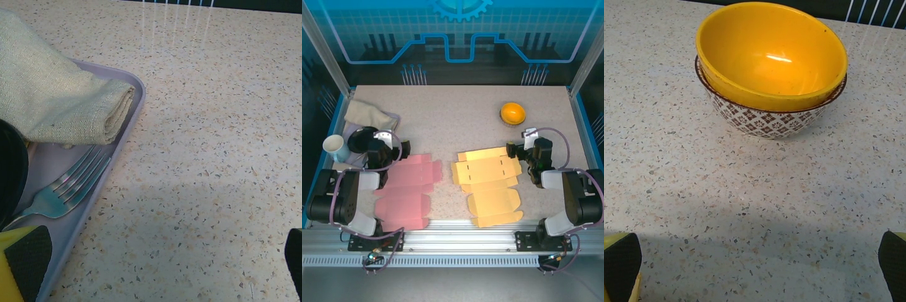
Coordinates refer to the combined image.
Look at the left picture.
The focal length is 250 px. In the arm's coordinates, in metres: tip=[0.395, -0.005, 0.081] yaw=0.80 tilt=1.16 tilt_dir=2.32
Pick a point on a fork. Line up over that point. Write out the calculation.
Fork: at (70, 185)
Going straight down, the gripper lands at: (156, 281)
Offset right in the picture ≈ -0.062 m
Offset up in the picture ≈ 0.055 m
Picture right, in the arm's axes = (cos(yaw), sin(yaw)) = (cos(0.80), sin(0.80)) = (0.697, 0.717)
Picture up, in the arm's axes = (-sin(yaw), cos(yaw)) = (-0.717, 0.697)
Move = offset right * picture right + offset up * picture up = -0.062 * (0.697, 0.717) + 0.055 * (-0.717, 0.697) = (-0.083, -0.006) m
Goal = tip + move = (0.395, -0.005) + (-0.083, -0.006) = (0.312, -0.011) m
Length of the move = sqrt((-0.083)^2 + (-0.006)^2) = 0.083 m
Lined up before moving (within 0.02 m)? 0.083 >= 0.02, so no
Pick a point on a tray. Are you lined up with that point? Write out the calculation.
Tray: at (141, 94)
Going straight down, the gripper lands at: (156, 281)
Offset right in the picture ≈ -0.020 m
Offset up in the picture ≈ 0.164 m
Picture right, in the arm's axes = (cos(yaw), sin(yaw)) = (cos(0.80), sin(0.80)) = (0.697, 0.717)
Picture up, in the arm's axes = (-sin(yaw), cos(yaw)) = (-0.717, 0.697)
Move = offset right * picture right + offset up * picture up = -0.020 * (0.697, 0.717) + 0.164 * (-0.717, 0.697) = (-0.132, 0.100) m
Goal = tip + move = (0.395, -0.005) + (-0.132, 0.100) = (0.263, 0.095) m
Length of the move = sqrt((-0.132)^2 + 0.100^2) = 0.166 m
Lined up (within 0.02 m)? 0.166 >= 0.02, so no
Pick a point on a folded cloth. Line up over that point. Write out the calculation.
Folded cloth: at (38, 88)
Going straight down, the gripper lands at: (156, 281)
Offset right in the picture ≈ -0.100 m
Offset up in the picture ≈ 0.129 m
Picture right, in the arm's axes = (cos(yaw), sin(yaw)) = (cos(0.80), sin(0.80)) = (0.697, 0.717)
Picture up, in the arm's axes = (-sin(yaw), cos(yaw)) = (-0.717, 0.697)
Move = offset right * picture right + offset up * picture up = -0.100 * (0.697, 0.717) + 0.129 * (-0.717, 0.697) = (-0.162, 0.018) m
Goal = tip + move = (0.395, -0.005) + (-0.162, 0.018) = (0.233, 0.013) m
Length of the move = sqrt((-0.162)^2 + 0.018^2) = 0.163 m
Lined up before moving (within 0.02 m)? 0.163 >= 0.02, so no
